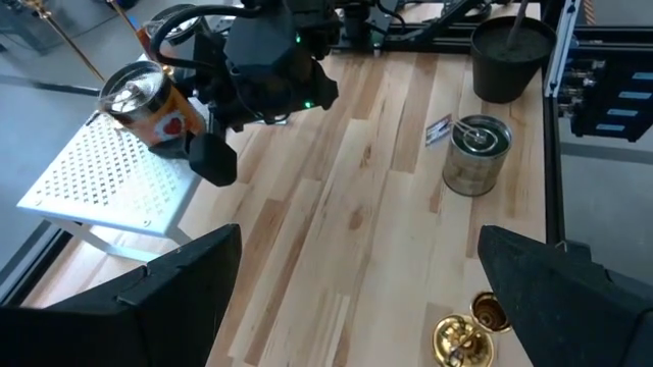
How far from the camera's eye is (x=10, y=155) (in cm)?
220.0

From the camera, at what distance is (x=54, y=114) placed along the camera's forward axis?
2392 mm

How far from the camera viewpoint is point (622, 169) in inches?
53.30

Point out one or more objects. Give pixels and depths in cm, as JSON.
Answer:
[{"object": "rack", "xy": [102, 184], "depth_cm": 40.7}, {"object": "orange label", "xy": [171, 119], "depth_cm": 36.5}]

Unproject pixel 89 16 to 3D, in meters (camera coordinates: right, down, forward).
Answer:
(-2.262, -1.601, 3.083)

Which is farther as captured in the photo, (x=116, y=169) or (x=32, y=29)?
(x=32, y=29)

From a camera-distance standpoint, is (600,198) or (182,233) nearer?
(182,233)

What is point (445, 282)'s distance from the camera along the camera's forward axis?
1.387 feet

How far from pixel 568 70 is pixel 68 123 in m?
2.838

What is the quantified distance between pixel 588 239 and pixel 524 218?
3.460 feet

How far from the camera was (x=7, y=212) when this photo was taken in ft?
6.220

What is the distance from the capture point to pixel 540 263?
3.06 inches

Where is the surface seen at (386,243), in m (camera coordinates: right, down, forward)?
(0.081, 0.080, 0.466)

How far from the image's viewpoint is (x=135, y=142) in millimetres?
443

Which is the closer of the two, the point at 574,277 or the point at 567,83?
the point at 574,277

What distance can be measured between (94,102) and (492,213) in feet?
9.212

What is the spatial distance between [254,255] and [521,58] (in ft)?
1.655

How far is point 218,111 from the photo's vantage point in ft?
1.174
